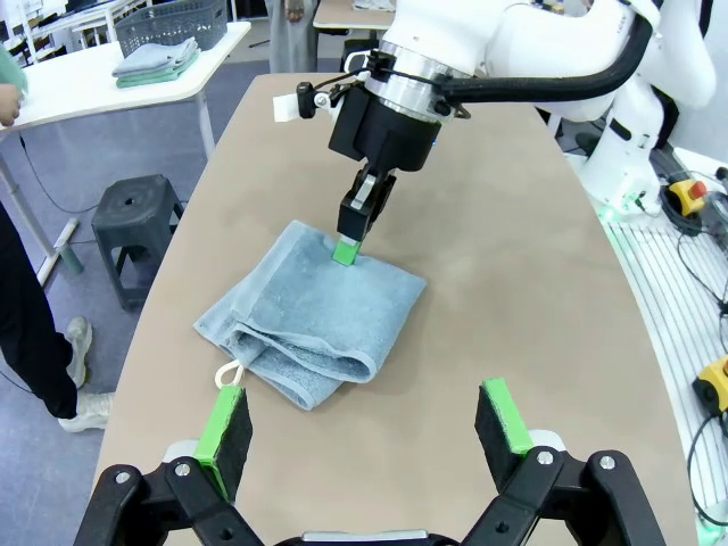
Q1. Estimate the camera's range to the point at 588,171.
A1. Around 80 cm

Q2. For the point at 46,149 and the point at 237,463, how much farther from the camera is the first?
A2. Around 217 cm

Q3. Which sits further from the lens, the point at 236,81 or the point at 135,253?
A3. The point at 236,81

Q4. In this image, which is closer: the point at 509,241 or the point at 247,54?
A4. The point at 509,241

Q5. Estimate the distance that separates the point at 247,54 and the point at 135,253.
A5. Around 243 cm

